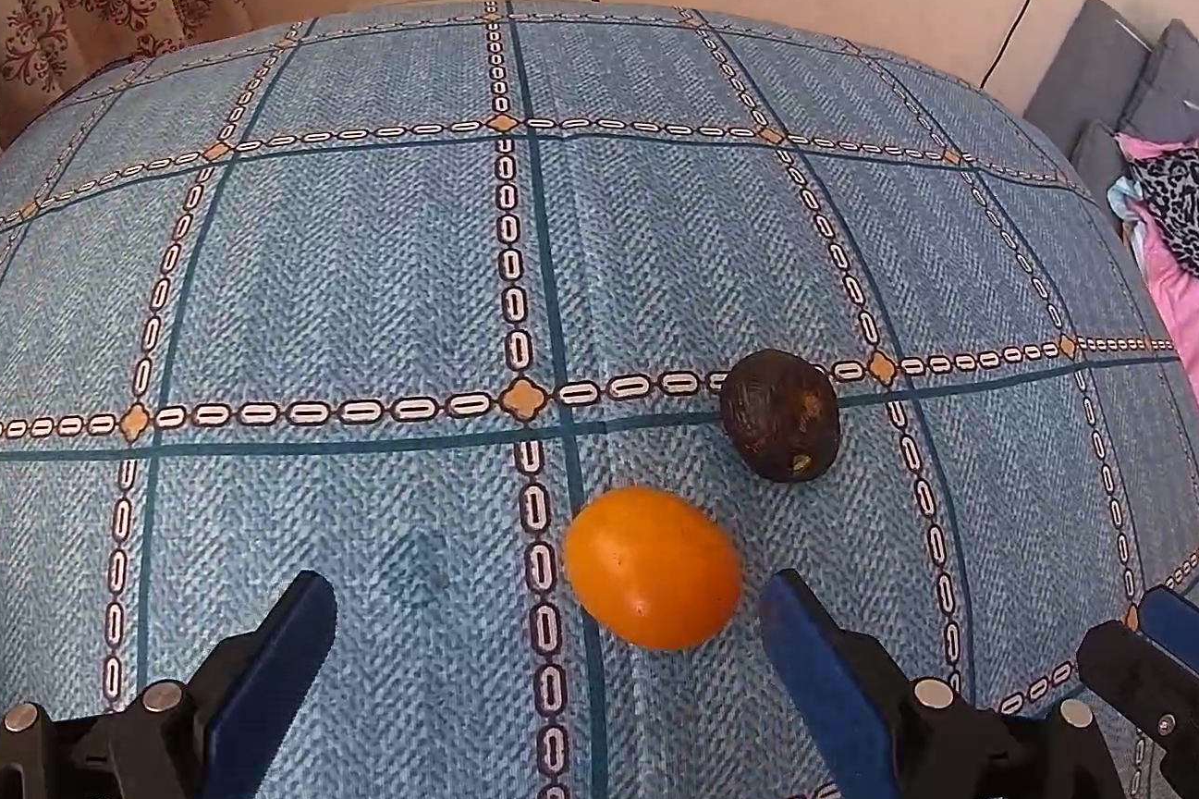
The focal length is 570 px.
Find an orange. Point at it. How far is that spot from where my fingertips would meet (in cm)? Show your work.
Where the fingertips would meet: pixel (541, 571), depth ≈ 13.1 cm
Orange: pixel (654, 570), depth ≈ 12.0 cm
Ahead = object depth − fingertip depth = 12.0 − 13.1 = -1.1 cm
Right of the fingertips ≈ 2.5 cm
Down from the fingertips ≈ -0.3 cm
Total distance = √(ahead² + right² + down²) = √((-1.1)² + 2.5² + (-0.3)²) = 2.7 cm
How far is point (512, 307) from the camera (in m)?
0.176
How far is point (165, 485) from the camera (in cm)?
14.2
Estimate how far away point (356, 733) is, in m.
0.123
